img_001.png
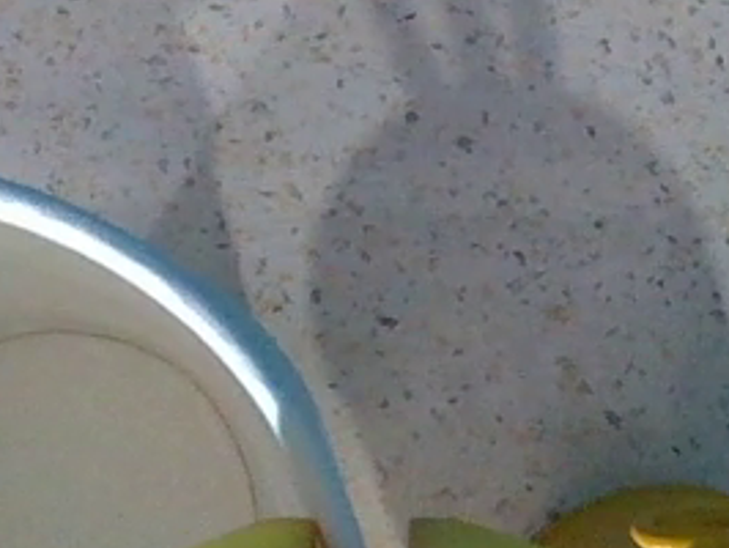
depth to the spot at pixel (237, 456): 16.2 centimetres.
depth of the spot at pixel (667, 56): 26.4 centimetres.
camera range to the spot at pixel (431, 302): 25.8 centimetres.
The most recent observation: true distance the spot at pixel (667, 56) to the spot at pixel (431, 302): 8.5 centimetres.
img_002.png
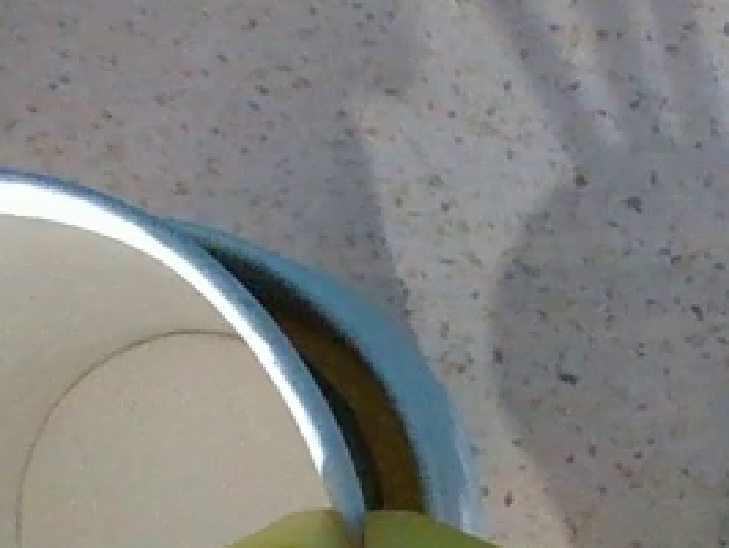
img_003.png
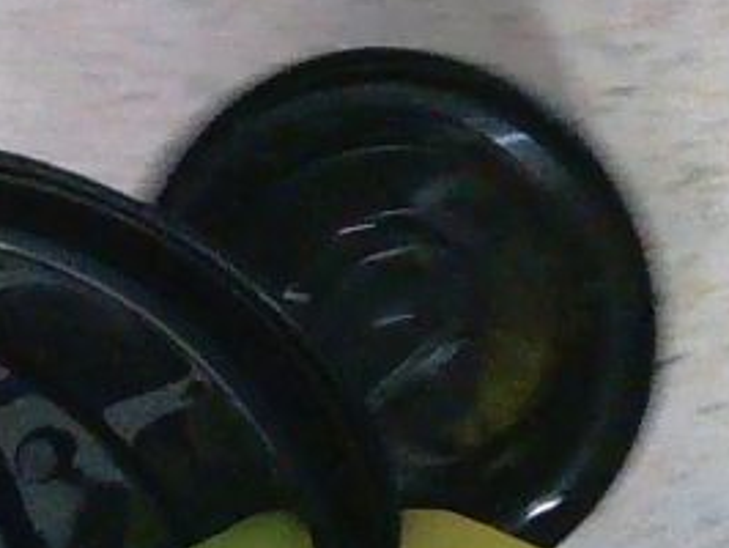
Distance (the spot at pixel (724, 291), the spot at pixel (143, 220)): 14.6 centimetres.
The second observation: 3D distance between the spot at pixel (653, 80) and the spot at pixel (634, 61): 0.7 centimetres.
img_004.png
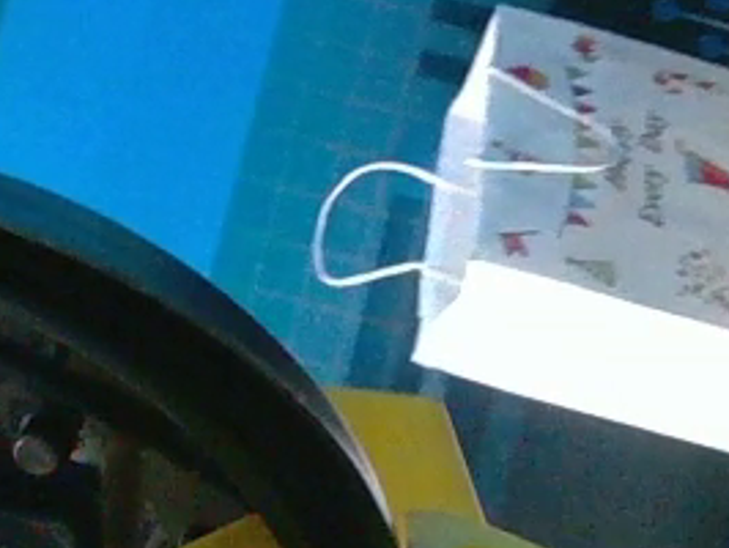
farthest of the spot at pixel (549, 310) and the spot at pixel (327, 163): The spot at pixel (327, 163).
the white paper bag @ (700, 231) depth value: 60.4 centimetres.
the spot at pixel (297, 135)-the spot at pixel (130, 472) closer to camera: The spot at pixel (130, 472).
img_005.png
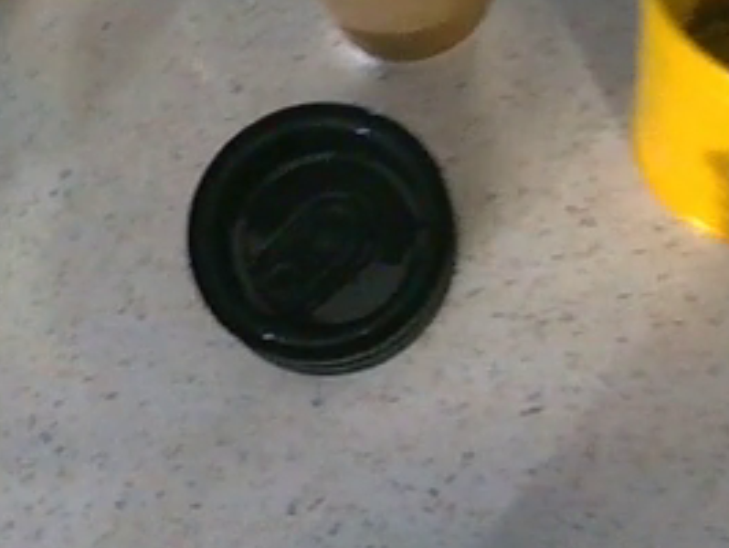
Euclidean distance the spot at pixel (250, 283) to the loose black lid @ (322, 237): 2.9 centimetres.
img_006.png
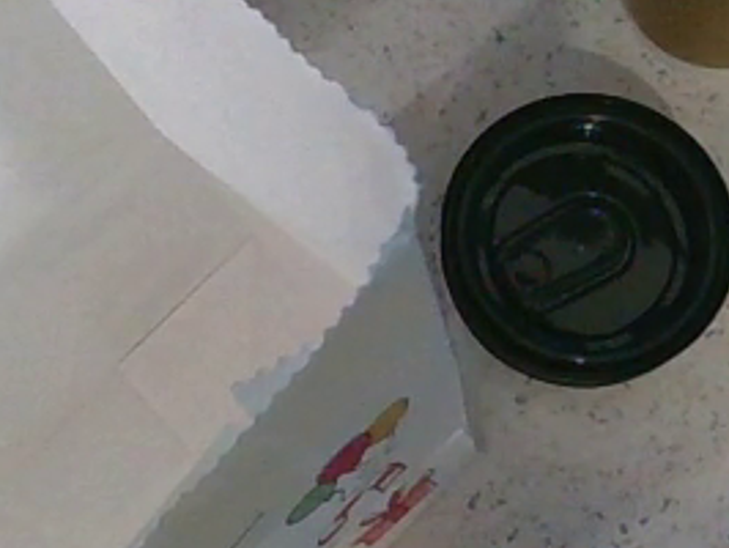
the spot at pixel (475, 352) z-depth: 36.8 centimetres.
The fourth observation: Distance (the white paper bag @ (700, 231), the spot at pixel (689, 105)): 10.3 centimetres.
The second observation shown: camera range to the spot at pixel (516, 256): 27.4 centimetres.
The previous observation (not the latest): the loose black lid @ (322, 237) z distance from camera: 37.2 centimetres.
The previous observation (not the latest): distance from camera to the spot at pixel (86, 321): 40.9 centimetres.
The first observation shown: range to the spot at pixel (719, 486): 25.7 centimetres.
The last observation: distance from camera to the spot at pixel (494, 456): 35.9 centimetres.
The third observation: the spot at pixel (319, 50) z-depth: 21.8 centimetres.
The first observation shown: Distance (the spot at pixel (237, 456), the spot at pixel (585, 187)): 13.2 centimetres.
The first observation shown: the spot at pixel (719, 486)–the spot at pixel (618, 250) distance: 5.9 centimetres.
